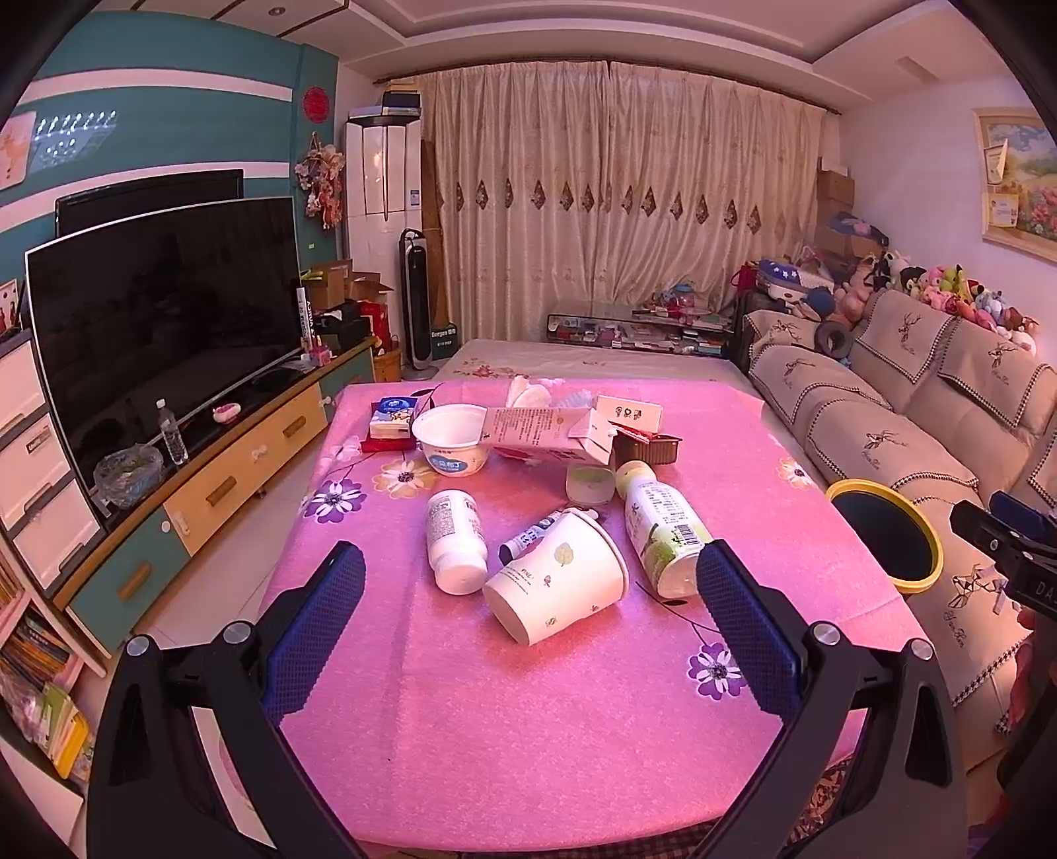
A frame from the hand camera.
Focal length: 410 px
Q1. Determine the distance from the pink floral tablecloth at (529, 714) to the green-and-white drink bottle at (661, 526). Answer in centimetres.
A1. 19.0 cm

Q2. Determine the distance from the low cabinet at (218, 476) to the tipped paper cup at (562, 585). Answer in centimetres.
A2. 153.4 cm

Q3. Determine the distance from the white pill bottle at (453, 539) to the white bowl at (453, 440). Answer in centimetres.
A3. 17.4 cm

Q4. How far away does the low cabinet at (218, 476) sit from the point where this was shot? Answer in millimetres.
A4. 1236 mm

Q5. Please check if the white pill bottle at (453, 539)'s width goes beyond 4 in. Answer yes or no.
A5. no

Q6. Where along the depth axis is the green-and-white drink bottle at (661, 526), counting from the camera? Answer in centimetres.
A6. 33.3 cm

